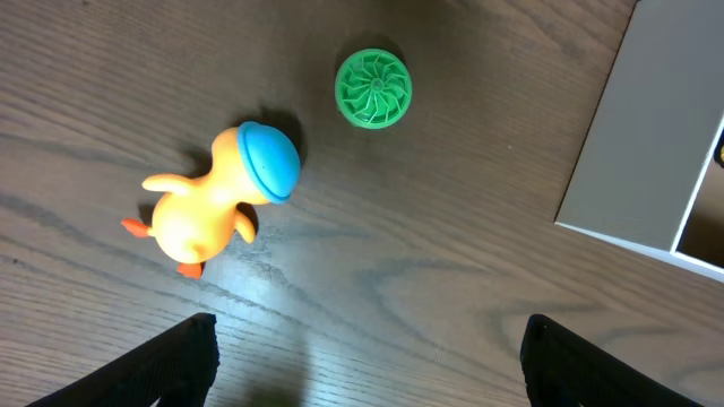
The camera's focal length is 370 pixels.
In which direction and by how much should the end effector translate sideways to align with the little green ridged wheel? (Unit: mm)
7 mm right, roughly.
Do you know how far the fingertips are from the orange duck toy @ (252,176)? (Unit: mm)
143 mm, roughly.
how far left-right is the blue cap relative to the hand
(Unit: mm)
Probably 56 mm left.
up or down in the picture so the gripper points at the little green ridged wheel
Go up.
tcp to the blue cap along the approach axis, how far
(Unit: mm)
The blue cap: 137 mm.
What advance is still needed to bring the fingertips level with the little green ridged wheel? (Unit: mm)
178 mm more.
